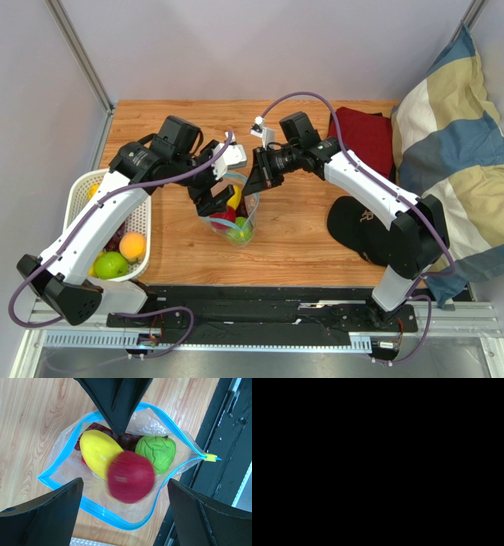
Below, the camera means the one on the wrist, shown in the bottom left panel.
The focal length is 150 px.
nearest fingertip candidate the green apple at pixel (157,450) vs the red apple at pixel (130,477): the red apple
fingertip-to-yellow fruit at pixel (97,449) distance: 3.4in
